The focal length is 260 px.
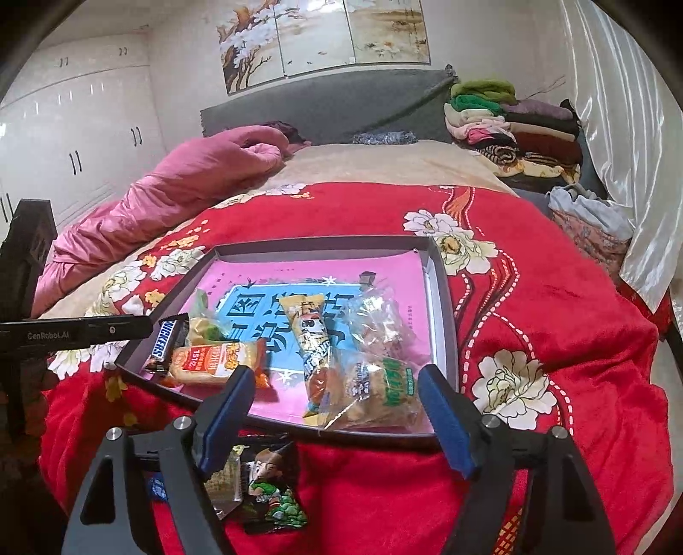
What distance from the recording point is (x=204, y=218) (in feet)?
1.767

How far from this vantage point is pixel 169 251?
15.94 inches

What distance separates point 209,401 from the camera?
3.24 inches

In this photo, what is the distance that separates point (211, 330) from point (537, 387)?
29.3 cm

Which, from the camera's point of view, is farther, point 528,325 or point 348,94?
point 348,94

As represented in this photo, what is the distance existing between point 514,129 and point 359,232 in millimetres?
1504

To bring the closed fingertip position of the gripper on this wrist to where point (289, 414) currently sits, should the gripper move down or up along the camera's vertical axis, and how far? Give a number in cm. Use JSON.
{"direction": "down", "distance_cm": 4.5}

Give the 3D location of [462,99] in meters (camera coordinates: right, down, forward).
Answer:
(0.770, -1.240, 1.135)

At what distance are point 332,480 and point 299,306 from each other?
0.131 metres

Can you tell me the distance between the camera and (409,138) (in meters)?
1.400

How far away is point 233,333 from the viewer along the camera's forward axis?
24.5 cm

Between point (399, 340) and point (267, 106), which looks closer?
point (399, 340)

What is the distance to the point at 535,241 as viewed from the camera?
292 millimetres

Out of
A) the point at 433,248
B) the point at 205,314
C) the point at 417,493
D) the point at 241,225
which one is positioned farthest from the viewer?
the point at 241,225

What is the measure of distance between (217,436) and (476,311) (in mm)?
206

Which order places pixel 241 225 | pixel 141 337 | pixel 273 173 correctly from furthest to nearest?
1. pixel 273 173
2. pixel 241 225
3. pixel 141 337

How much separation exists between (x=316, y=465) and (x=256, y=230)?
15.97 inches

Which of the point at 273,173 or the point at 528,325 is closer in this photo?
the point at 528,325

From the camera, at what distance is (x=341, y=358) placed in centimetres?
16.5

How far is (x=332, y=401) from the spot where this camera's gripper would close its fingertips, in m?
0.026

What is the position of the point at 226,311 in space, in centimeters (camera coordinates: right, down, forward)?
(-12.5, 1.4, 27.5)

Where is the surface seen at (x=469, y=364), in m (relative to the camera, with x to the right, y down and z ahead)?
(0.097, 0.049, 0.174)

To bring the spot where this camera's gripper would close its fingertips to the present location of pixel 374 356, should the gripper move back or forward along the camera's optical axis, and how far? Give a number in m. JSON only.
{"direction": "forward", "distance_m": 0.030}

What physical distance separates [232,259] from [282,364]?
20.8cm

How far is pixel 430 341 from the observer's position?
0.201 metres

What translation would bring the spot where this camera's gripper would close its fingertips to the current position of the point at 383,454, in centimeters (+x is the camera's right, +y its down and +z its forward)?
(2.5, 5.2, -0.1)

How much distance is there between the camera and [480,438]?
0.212 feet
